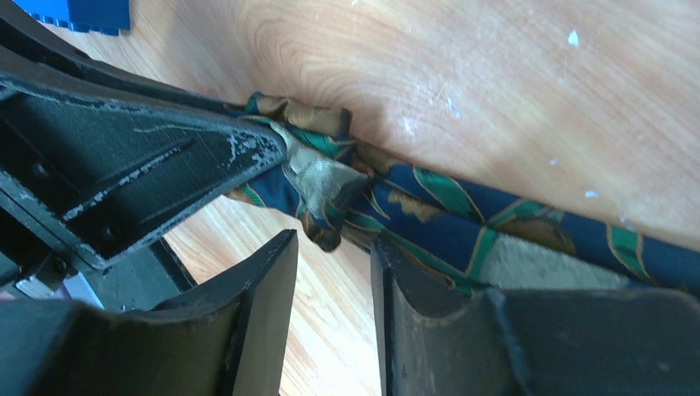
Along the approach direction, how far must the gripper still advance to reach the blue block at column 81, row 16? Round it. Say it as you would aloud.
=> eleven centimetres
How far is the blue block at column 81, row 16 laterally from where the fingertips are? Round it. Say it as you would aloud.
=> fourteen centimetres left
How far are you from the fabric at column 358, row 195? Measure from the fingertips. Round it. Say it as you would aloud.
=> two centimetres
